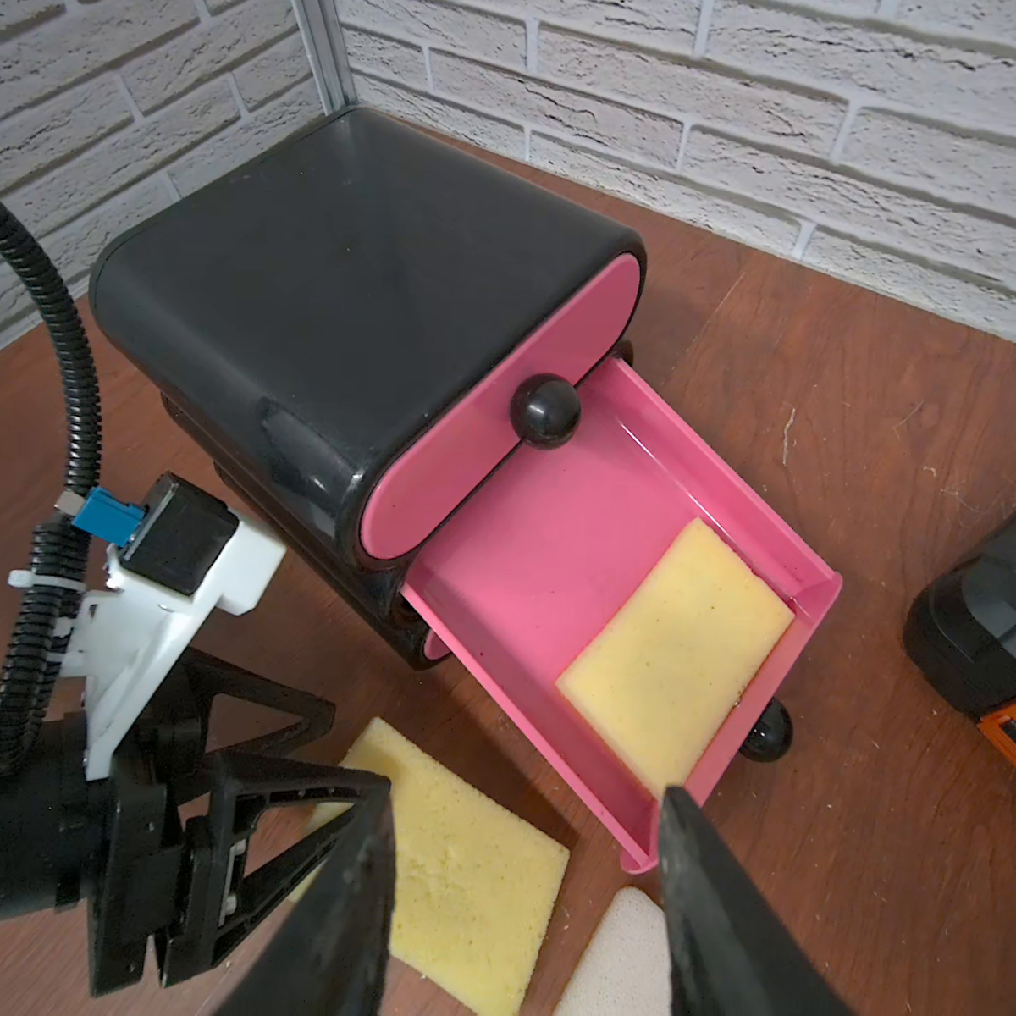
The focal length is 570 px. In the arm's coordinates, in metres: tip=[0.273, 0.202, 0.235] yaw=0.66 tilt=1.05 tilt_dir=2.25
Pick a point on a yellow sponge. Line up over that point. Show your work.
Yellow sponge: at (683, 643)
Spot straight below the gripper: (544, 878)
Offset right in the image ~ 0.071 m
Offset up in the image ~ 0.094 m
Image right, in the arm's axes = (cos(yaw), sin(yaw)) = (cos(0.66), sin(0.66)) = (0.790, 0.613)
Image up, in the arm's axes = (-sin(yaw), cos(yaw)) = (-0.613, 0.790)
Move = offset right * image right + offset up * image up = 0.071 * (0.790, 0.613) + 0.094 * (-0.613, 0.790) = (-0.002, 0.118) m
New position = tip + move = (0.273, 0.202) + (-0.002, 0.118) = (0.271, 0.320) m
Length of the move = sqrt((-0.002)**2 + 0.118**2) = 0.118 m
Lined up before the move (within 0.02 m)? 0.118 >= 0.02, so no
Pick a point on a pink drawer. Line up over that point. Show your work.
Pink drawer: at (554, 545)
Spot straight below the gripper: (544, 878)
Offset right in the image ~ 0.006 m
Offset up in the image ~ 0.143 m
Image right, in the arm's axes = (cos(yaw), sin(yaw)) = (cos(0.66), sin(0.66)) = (0.790, 0.613)
Image up, in the arm's axes = (-sin(yaw), cos(yaw)) = (-0.613, 0.790)
Move = offset right * image right + offset up * image up = 0.006 * (0.790, 0.613) + 0.143 * (-0.613, 0.790) = (-0.083, 0.117) m
New position = tip + move = (0.273, 0.202) + (-0.083, 0.117) = (0.190, 0.319) m
Length of the move = sqrt((-0.083)**2 + 0.117**2) = 0.143 m
Lined up before the move (within 0.02 m)? 0.143 >= 0.02, so no
